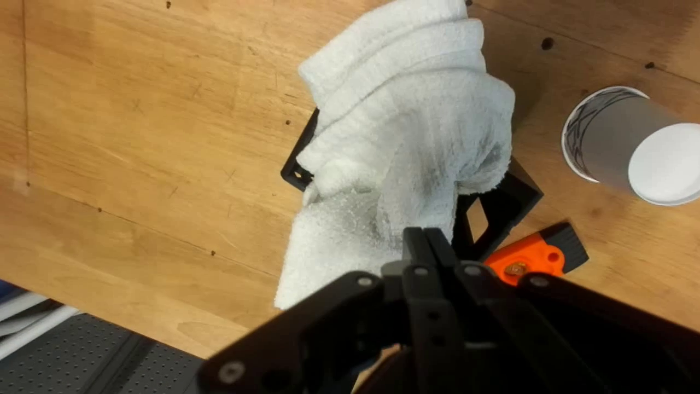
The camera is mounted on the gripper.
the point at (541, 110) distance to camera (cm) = 32.8
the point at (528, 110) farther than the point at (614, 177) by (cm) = 6.4
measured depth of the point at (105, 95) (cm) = 39.1
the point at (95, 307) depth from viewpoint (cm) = 49.0
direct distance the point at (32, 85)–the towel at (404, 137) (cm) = 41.5
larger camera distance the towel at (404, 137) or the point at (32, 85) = point at (32, 85)
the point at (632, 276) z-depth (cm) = 36.3
